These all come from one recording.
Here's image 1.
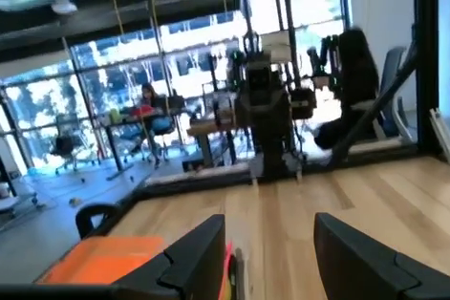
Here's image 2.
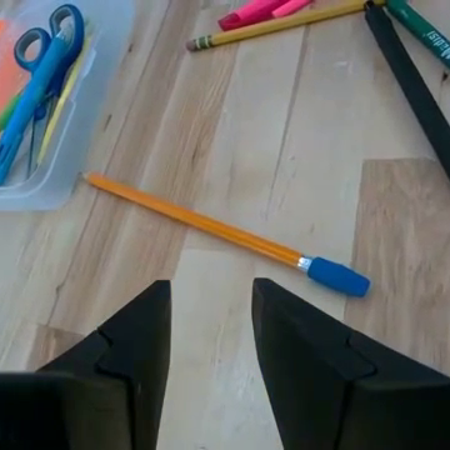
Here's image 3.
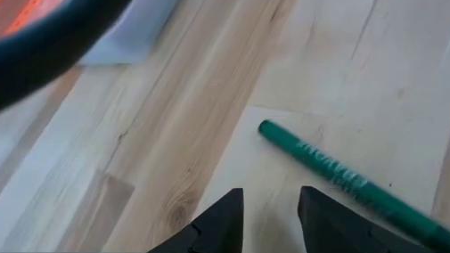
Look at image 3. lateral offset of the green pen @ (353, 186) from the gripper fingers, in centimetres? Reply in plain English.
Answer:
For the green pen @ (353, 186): 2.6 cm right.
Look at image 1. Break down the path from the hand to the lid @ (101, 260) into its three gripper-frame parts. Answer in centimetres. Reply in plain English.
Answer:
22.7 cm left, 22.8 cm down and 30.1 cm forward.
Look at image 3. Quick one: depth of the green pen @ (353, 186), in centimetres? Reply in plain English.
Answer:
Roughly 9.9 cm.
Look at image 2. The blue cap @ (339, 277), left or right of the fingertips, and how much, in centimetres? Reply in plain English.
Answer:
6.0 cm right or so.
